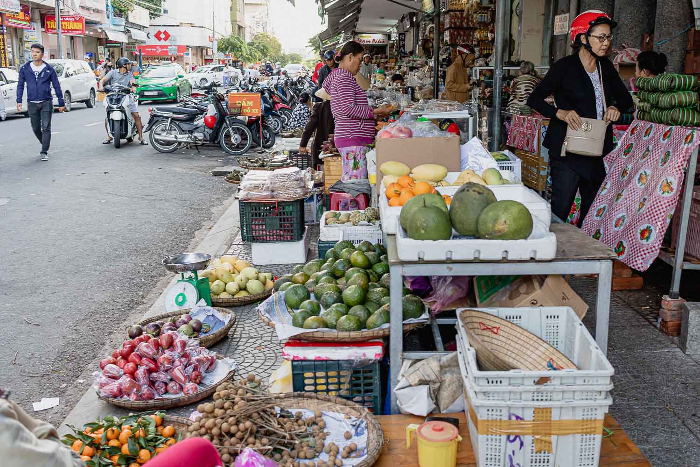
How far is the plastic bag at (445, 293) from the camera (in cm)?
356.1
